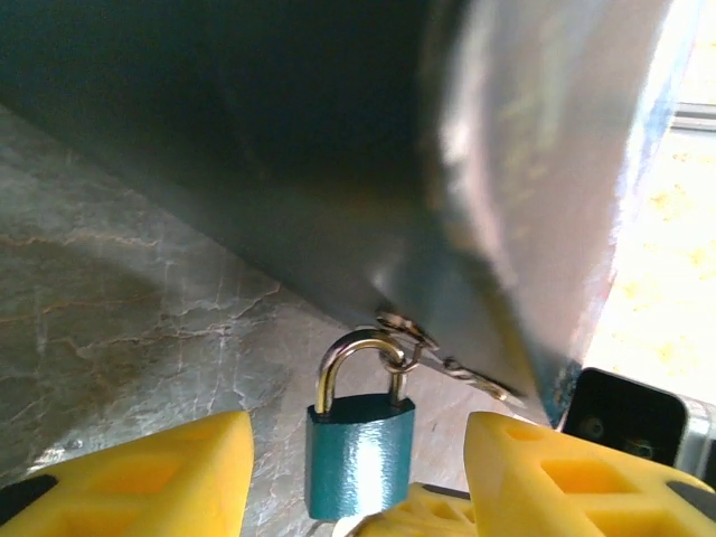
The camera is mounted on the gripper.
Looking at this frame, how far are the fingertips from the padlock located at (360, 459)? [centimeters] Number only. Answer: 0.7
